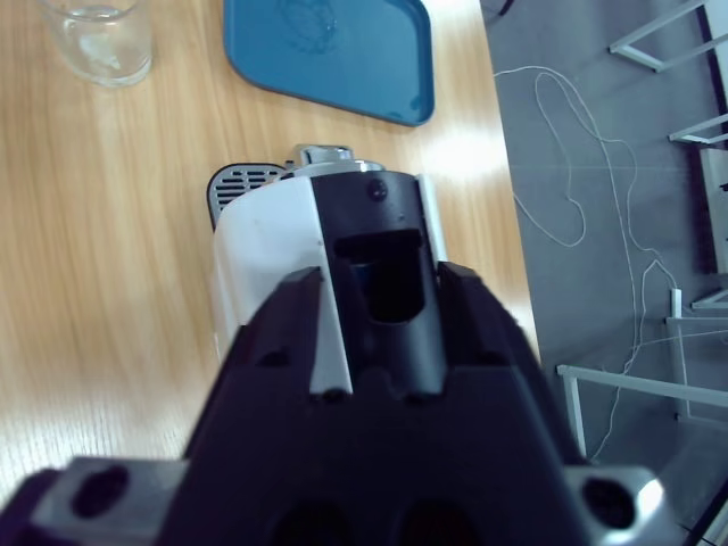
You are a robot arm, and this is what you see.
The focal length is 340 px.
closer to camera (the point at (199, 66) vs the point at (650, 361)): The point at (199, 66).
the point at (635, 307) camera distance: 206.6 cm.
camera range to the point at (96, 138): 26.1 cm.
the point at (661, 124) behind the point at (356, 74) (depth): 201.6 cm.
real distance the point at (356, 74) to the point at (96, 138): 25.9 cm.
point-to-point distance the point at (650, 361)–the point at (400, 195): 268.4 cm.
